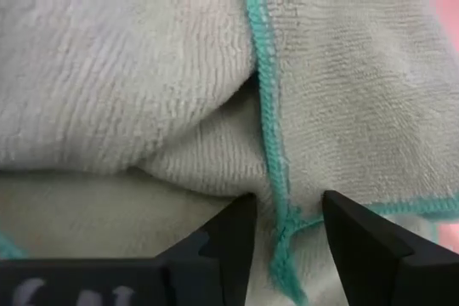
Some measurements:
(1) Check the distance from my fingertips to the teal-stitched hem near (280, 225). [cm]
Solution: 1.0
